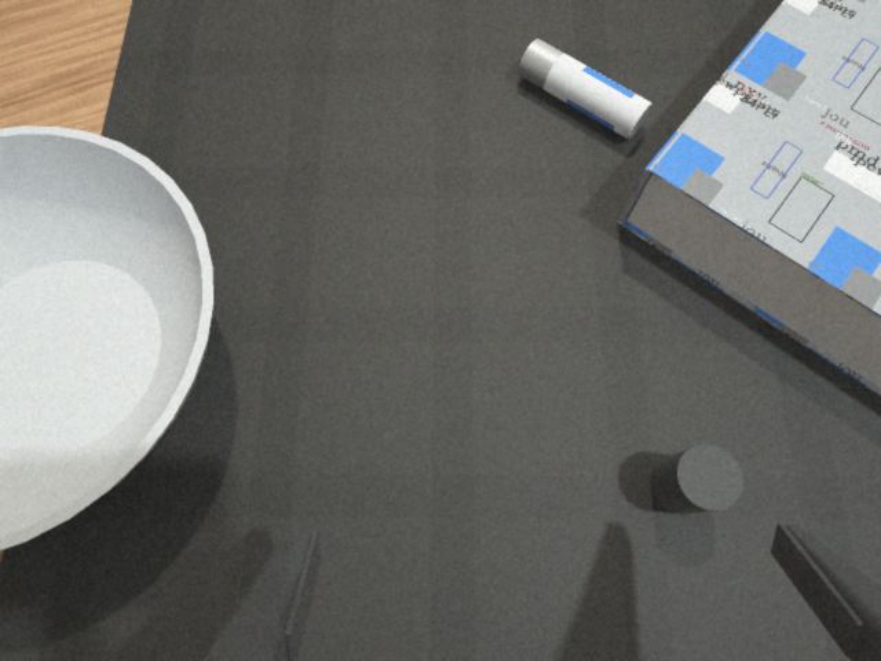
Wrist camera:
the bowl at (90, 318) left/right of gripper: Left.
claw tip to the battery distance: 16.3 cm.
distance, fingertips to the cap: 5.6 cm.
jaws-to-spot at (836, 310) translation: Right 9.6 cm, up 3.0 cm and forward 6.3 cm.
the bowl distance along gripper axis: 8.4 cm.
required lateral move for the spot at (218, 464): Left.
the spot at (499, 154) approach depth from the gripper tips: 12.8 cm.
